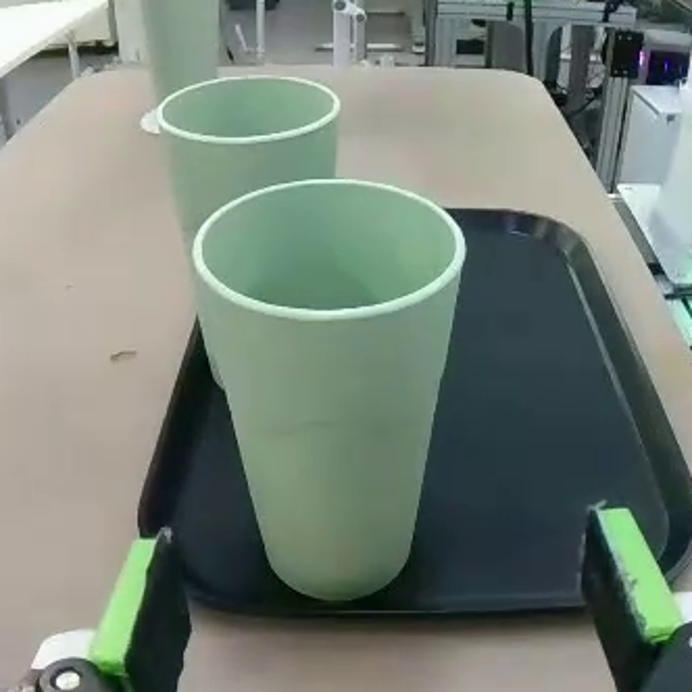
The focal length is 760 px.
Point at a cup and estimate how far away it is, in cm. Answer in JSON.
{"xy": [326, 286], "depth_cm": 30.1}
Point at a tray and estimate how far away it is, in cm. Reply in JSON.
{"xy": [553, 428], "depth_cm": 39.4}
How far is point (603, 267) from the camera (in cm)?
53.1
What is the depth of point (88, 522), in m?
0.33
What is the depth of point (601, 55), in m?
2.45
